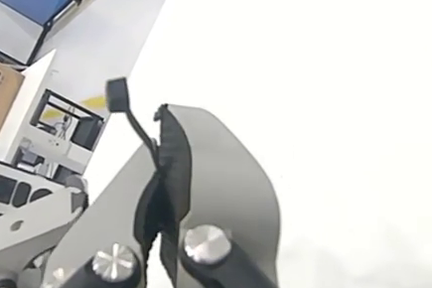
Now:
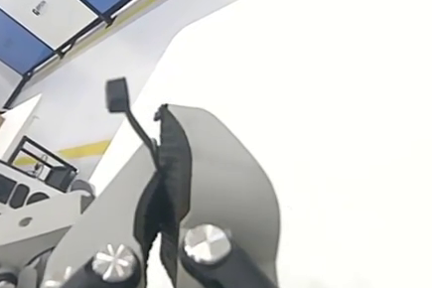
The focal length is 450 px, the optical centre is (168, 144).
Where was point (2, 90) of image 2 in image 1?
[24, 44]
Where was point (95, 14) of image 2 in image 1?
out of view
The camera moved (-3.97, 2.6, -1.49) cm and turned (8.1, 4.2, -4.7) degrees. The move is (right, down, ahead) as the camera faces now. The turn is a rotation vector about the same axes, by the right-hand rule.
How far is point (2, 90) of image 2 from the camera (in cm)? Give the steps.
Same point in image 1: (24, 44)
Lens distortion: small
With the camera's turn undone = (24, 44) rotated by (-8.1, -4.2, 4.7) degrees = (-3, 95)
Disparity in x = -3 - 2 = -5 px, too small to triangulate
Estimated depth ≈ 526.6 cm
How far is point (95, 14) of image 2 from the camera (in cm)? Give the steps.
Same point in image 1: out of view, so can't triangulate
Estimated depth ≈ 396.2 cm
